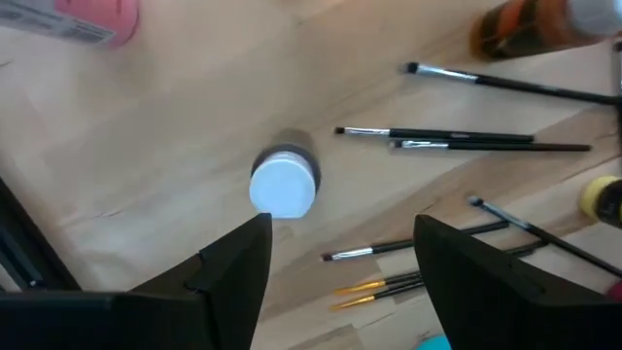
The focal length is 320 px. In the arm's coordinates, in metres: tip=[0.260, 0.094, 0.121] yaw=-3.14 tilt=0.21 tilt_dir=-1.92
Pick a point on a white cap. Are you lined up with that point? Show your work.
White cap: at (282, 190)
Going straight down, the gripper lands at: (316, 179)
Gap right in the picture ≈ -0.021 m
Gap up in the picture ≈ 0.011 m, ignoring height (the point only appears below the landing spot because of the viewpoint)
Picture right, in the arm's axes = (cos(yaw), sin(yaw)) = (cos(-3.14), sin(-3.14)) = (-1.000, -0.002)
Picture up, in the arm's axes = (-sin(yaw), cos(yaw)) = (0.002, -1.000)
Move = gap right × picture right + gap up × picture up = -0.021 × (-1.000, -0.002) + 0.011 × (0.002, -1.000) = (0.021, -0.011) m
New position = tip + move = (0.260, 0.094) + (0.021, -0.011) = (0.281, 0.083) m
Length of the move = √(0.021² + (-0.011)²) = 0.024 m
Lined up (within 0.02 m)? 0.024 ≥ 0.02, so no
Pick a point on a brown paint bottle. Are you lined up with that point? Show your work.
Brown paint bottle: at (530, 27)
Going straight down, the gripper lands at: (316, 179)
Gap right in the picture ≈ 0.100 m
Gap up in the picture ≈ 0.084 m
Picture right, in the arm's axes = (cos(yaw), sin(yaw)) = (cos(-3.14), sin(-3.14)) = (-1.000, -0.002)
Picture up, in the arm's axes = (-sin(yaw), cos(yaw)) = (0.002, -1.000)
Move = gap right × picture right + gap up × picture up = 0.100 × (-1.000, -0.002) + 0.084 × (0.002, -1.000) = (-0.100, -0.084) m
New position = tip + move = (0.260, 0.094) + (-0.100, -0.084) = (0.160, 0.010) m
Length of the move = √((-0.100)² + (-0.084)²) = 0.131 m
Lined up (within 0.02 m)? 0.131 ≥ 0.02, so no
